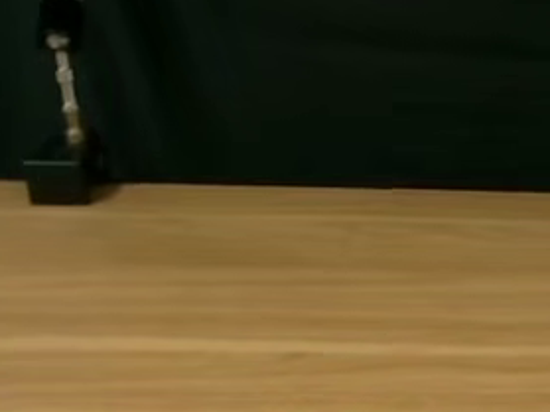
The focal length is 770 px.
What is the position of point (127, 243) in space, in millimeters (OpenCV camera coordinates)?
(-101, 27, 549)

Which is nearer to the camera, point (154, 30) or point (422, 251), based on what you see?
point (422, 251)

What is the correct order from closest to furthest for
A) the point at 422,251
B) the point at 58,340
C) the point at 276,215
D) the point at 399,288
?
the point at 58,340 < the point at 399,288 < the point at 422,251 < the point at 276,215

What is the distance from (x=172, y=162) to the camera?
0.768 metres

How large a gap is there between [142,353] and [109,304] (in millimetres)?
61

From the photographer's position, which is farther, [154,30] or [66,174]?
[154,30]

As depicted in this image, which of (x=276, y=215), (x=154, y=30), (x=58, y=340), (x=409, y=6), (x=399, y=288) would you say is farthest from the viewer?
(x=154, y=30)

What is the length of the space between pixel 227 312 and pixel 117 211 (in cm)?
17.6

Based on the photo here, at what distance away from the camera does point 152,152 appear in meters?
0.768

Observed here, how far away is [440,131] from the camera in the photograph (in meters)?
0.714

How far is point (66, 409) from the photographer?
1.242 ft

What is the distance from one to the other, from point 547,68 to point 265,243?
1.053ft

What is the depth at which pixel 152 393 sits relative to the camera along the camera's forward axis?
15.23 inches

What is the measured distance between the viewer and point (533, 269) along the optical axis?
1.618ft

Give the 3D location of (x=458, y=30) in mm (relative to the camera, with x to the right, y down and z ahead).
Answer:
(162, -154, 679)

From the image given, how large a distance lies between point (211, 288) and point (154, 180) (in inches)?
12.33

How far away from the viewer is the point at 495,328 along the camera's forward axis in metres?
0.427

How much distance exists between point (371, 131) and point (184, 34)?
0.618 ft

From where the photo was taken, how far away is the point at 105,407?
0.379 m

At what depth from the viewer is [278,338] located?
429mm

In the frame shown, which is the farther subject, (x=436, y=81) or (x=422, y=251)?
(x=436, y=81)

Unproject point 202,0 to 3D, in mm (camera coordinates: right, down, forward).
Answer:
(-61, -178, 709)

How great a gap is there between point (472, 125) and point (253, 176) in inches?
8.46
